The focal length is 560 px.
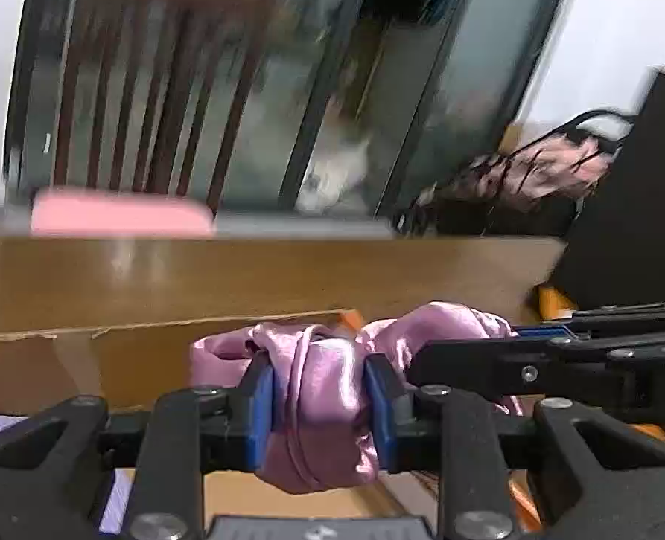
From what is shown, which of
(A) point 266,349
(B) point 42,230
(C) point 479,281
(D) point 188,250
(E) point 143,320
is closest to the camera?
(A) point 266,349

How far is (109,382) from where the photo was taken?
29.7 centimetres

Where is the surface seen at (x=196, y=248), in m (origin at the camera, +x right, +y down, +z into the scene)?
(-0.129, -0.019, 0.518)

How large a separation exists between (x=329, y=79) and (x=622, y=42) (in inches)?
64.81

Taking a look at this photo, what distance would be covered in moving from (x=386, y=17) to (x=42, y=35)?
143.0cm

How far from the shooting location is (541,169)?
6.712 feet

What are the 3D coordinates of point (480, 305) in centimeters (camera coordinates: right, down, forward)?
(16.3, 4.0, 59.9)

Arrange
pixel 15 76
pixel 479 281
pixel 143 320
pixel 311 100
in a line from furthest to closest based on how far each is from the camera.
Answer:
pixel 311 100 → pixel 15 76 → pixel 479 281 → pixel 143 320

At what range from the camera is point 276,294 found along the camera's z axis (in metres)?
0.493

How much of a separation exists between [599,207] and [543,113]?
2223 millimetres

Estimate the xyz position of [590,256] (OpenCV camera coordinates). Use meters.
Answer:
(0.323, -0.013, 0.644)

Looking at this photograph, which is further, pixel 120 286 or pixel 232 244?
pixel 232 244

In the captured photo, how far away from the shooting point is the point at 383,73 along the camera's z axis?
2.505 metres

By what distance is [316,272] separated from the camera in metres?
0.550

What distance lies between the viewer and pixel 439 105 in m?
2.495

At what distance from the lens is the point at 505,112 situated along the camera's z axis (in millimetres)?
2648

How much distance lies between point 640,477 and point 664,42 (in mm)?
2987

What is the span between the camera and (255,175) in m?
2.247

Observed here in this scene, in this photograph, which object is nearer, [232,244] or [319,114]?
[232,244]

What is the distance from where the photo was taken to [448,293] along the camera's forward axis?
59.7cm

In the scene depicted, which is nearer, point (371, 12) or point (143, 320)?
point (143, 320)

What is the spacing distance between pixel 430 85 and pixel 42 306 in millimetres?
2293

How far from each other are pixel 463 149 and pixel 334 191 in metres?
0.724
